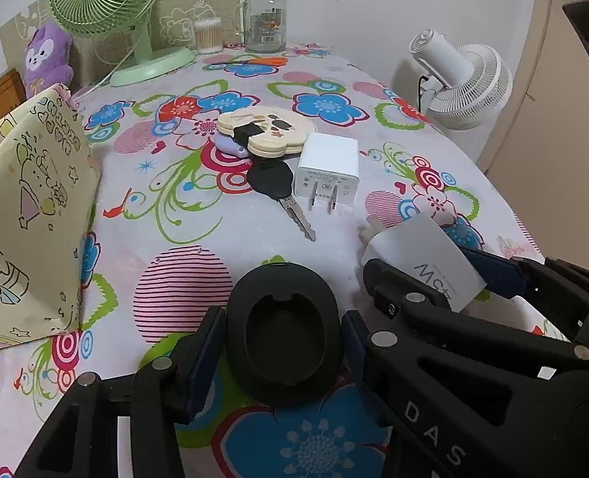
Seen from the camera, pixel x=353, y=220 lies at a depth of 16.7 centimetres.
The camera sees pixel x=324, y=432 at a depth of 9.3 centimetres.
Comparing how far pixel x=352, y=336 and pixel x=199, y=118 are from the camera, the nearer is pixel x=352, y=336.
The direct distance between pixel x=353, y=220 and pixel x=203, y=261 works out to 9.4 centimetres.
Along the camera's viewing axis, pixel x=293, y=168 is 19.3 centimetres out.
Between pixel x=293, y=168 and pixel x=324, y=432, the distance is 16.9 centimetres.
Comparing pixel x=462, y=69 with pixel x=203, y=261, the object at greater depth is pixel x=462, y=69.
